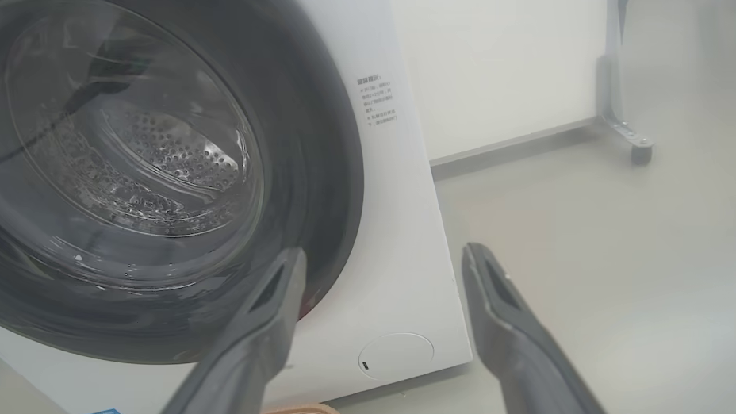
**From where this photo was taken, how far away is pixel (419, 53) (centimetres)? Use a full sentence.**
Pixel (419, 53) is at a depth of 90.8 cm.

**Please report the distance between the lens and pixel (198, 51). In centimetres, please. Use a full sentence.**
As far as I can tell, pixel (198, 51) is 32.3 cm from the camera.

**How far back from the lens is pixel (297, 201) (centimetres)? Use a full sentence.**
Looking through the camera, pixel (297, 201) is about 38.5 cm away.

